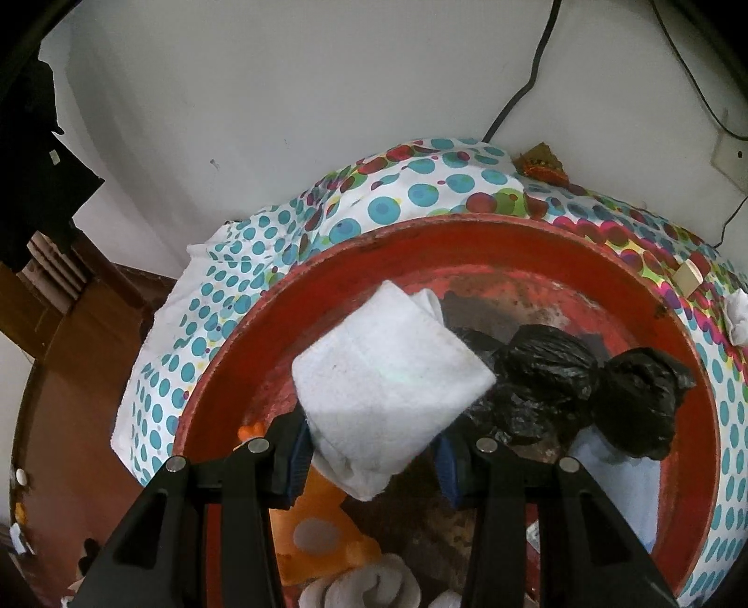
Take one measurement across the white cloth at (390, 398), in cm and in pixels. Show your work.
Actual size: about 4.9 cm
Edge pixels: (331, 330), (429, 443)
Size in the image = sqrt((429 - 331)^2 + (443 - 330)^2) = 150 px
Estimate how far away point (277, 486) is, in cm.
6.4
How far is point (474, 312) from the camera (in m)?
0.179
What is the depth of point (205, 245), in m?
0.464
